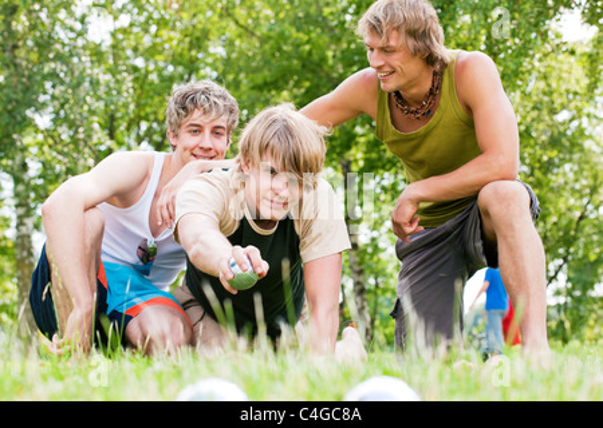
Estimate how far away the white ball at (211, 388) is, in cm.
189.3
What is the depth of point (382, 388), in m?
1.860
